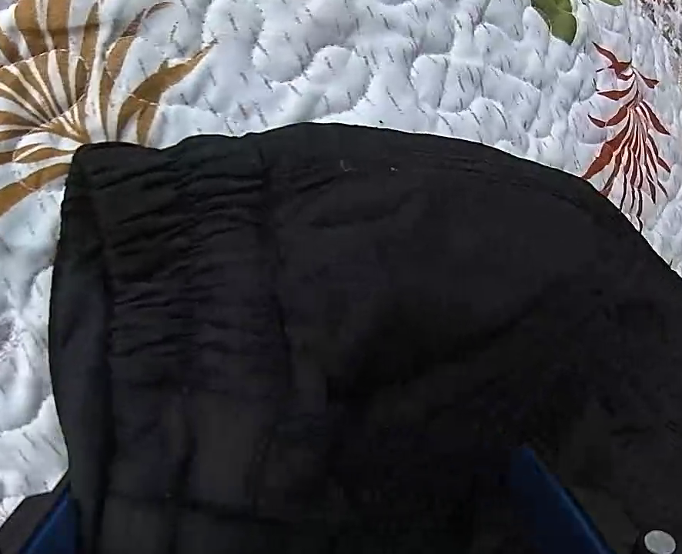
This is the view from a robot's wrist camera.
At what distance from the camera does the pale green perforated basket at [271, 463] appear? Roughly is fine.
no pale green perforated basket in view

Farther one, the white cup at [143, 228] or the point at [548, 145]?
not found

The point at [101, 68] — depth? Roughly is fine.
10 centimeters

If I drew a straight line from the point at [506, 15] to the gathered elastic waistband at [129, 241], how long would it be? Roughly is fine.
16 centimeters

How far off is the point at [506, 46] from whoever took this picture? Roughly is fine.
16 centimeters

